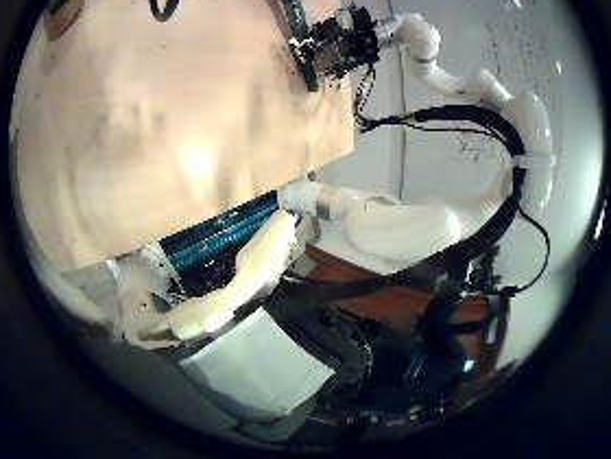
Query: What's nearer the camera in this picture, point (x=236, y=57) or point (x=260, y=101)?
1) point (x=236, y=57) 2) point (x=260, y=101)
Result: 1) point (x=236, y=57)
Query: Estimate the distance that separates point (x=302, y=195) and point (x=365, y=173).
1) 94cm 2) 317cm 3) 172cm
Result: 1) 94cm
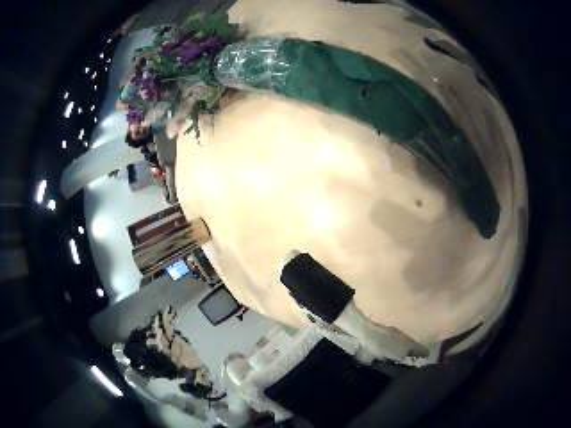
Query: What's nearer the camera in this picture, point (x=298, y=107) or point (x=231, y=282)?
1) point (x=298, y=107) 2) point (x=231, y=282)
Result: 1) point (x=298, y=107)
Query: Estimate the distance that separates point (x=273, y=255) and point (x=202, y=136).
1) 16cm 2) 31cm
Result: 2) 31cm
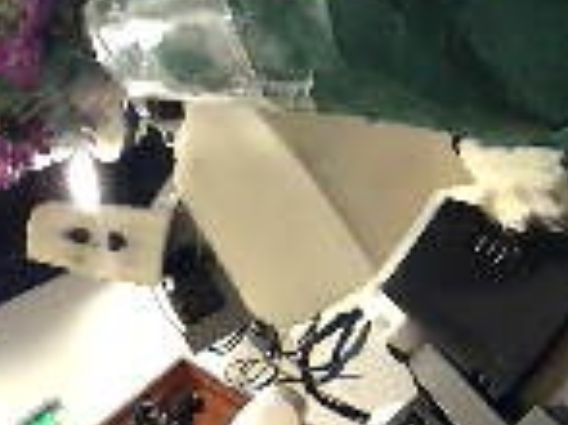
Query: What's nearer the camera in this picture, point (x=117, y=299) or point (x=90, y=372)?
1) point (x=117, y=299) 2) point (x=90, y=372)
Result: 2) point (x=90, y=372)
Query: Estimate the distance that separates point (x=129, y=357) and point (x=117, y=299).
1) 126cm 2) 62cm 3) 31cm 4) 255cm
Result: 2) 62cm
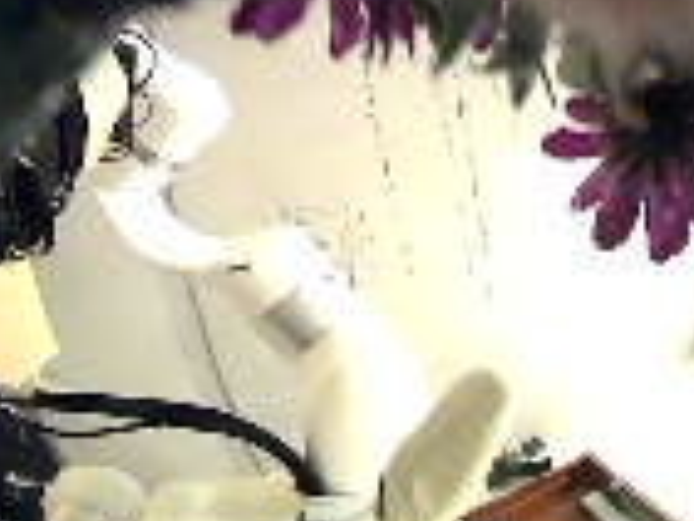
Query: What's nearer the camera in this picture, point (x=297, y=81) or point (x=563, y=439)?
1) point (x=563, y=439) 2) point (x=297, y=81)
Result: 2) point (x=297, y=81)
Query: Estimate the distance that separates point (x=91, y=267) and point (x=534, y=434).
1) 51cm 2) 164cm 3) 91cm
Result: 2) 164cm
